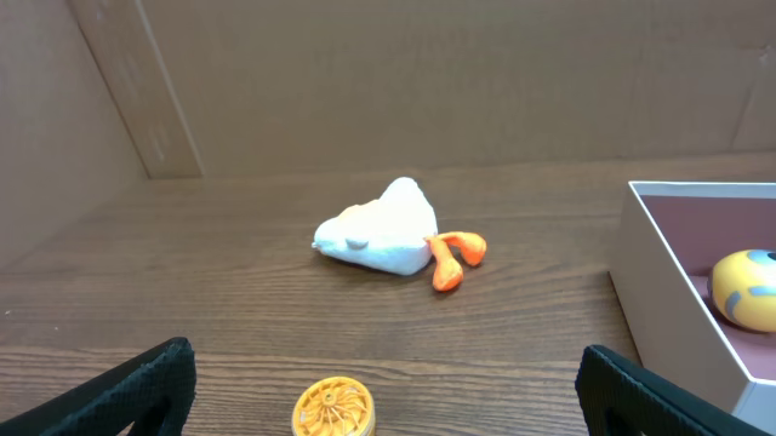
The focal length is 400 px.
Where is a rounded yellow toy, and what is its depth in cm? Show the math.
Position in the image: (742, 280)
Endpoints: (742, 251), (742, 326)
Apparent size = 326 - 251 = 75 px
Real size ≈ 5.3 cm
Depth = focal length · real size / apparent size = 400 · 5.3 / 75 = 28.3 cm
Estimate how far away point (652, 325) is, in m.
0.256
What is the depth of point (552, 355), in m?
0.291
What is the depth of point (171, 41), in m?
0.565
